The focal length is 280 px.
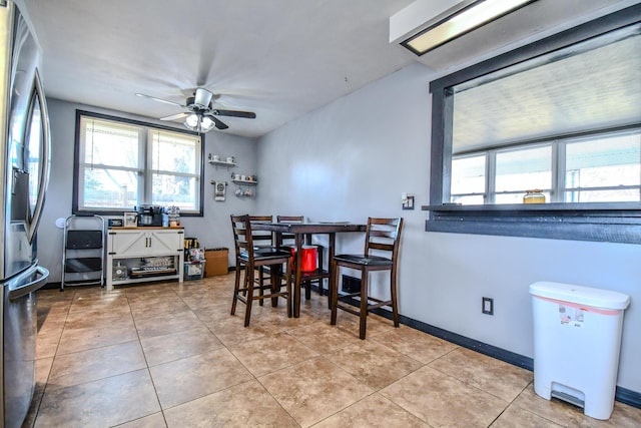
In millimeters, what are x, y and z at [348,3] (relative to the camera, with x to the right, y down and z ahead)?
(195, -1488, 1996)

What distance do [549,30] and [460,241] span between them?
1561 millimetres

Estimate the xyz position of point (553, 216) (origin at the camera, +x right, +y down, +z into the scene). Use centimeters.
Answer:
(154, 1, 187)

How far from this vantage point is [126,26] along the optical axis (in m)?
2.30

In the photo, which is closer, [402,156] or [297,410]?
[297,410]

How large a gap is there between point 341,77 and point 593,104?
342 centimetres

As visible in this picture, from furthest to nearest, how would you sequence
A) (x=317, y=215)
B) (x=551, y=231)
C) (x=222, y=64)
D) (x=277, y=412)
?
(x=317, y=215) > (x=222, y=64) > (x=551, y=231) > (x=277, y=412)

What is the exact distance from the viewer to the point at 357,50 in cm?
257

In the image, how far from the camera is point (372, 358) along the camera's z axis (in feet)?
6.69

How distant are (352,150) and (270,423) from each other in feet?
9.16

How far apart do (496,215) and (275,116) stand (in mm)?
3405

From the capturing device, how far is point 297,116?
438 centimetres

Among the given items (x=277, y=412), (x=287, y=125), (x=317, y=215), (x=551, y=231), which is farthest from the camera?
(x=287, y=125)

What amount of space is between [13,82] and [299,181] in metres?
3.36

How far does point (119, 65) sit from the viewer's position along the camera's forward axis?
291 centimetres

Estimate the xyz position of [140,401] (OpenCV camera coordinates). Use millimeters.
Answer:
(-971, 1012, 1524)

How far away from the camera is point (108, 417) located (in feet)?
4.58

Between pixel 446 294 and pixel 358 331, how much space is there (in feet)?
2.73

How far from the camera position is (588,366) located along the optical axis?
1489 mm

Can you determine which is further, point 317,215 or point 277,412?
point 317,215

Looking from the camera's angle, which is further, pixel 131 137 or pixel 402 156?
pixel 131 137

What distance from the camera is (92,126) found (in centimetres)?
415

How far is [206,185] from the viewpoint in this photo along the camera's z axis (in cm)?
506
